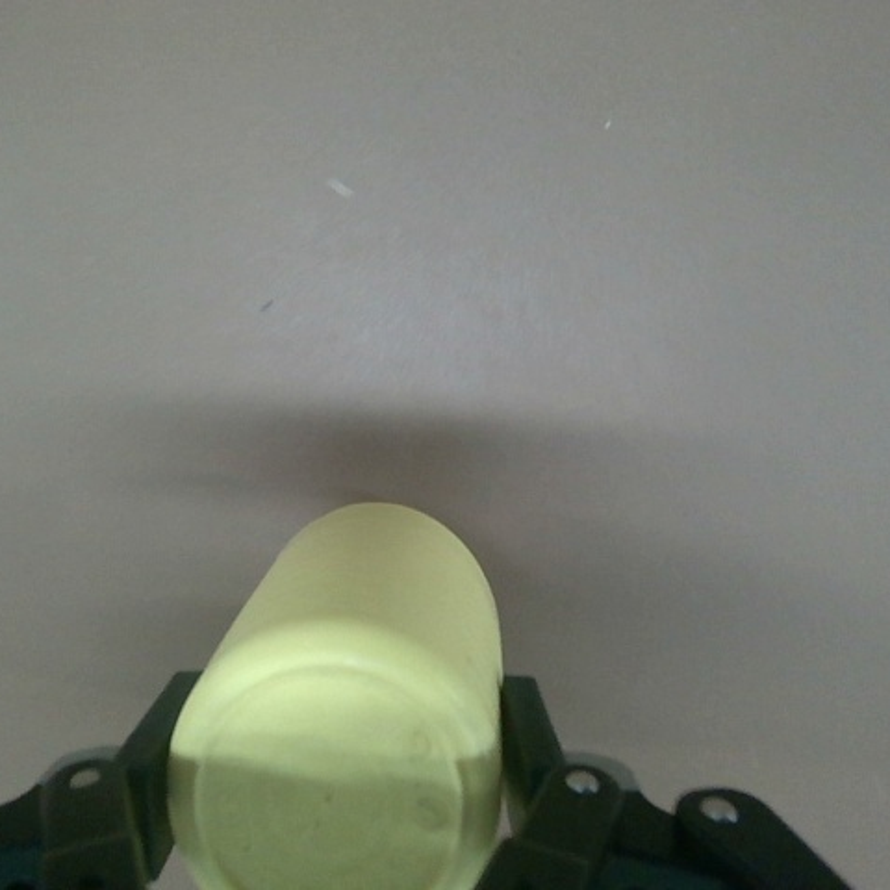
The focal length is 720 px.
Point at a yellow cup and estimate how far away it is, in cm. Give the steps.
Pixel: (334, 764)
Endpoints: (190, 697), (497, 697)
Size in pixels = 497 - 190 = 307 px
True size ≈ 5.2 cm
Distance = focal length × true size / size in pixels = 720 × 5.2 / 307 = 12.2 cm
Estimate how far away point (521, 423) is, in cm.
25.4
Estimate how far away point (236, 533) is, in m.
0.259
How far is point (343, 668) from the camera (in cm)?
11.1
